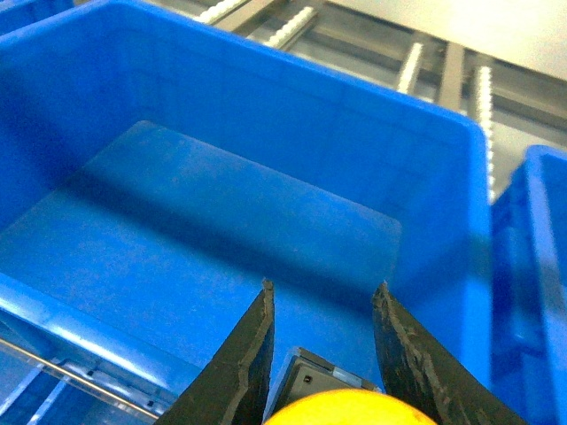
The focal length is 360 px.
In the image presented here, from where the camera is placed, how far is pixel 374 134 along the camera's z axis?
379 millimetres

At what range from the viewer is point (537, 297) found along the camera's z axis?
236 millimetres

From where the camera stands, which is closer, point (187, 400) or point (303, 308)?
point (187, 400)

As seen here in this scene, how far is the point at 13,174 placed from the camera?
0.35 meters

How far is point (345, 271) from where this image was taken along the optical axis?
1.322 ft

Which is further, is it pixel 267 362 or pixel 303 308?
pixel 303 308

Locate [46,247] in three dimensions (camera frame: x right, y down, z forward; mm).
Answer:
(-247, 23, 364)

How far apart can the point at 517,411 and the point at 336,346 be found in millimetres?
163

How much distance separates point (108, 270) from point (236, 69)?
9.82 inches

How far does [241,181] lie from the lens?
1.500 feet

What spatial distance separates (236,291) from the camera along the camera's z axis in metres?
0.37

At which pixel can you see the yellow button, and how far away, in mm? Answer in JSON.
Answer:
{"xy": [345, 409], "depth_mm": 60}

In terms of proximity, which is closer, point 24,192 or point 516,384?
point 516,384

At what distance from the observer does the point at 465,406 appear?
0.06m

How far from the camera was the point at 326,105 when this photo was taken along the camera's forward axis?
1.231 ft

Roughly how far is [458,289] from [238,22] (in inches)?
28.58

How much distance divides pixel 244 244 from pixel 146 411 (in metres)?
0.19

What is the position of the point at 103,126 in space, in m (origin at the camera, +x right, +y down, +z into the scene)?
(-0.227, -0.122, 0.437)
